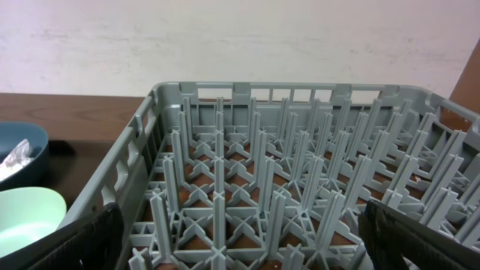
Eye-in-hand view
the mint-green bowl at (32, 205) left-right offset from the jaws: 22 cm left
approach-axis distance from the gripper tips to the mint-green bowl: 13 cm
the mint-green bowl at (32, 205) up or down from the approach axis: down
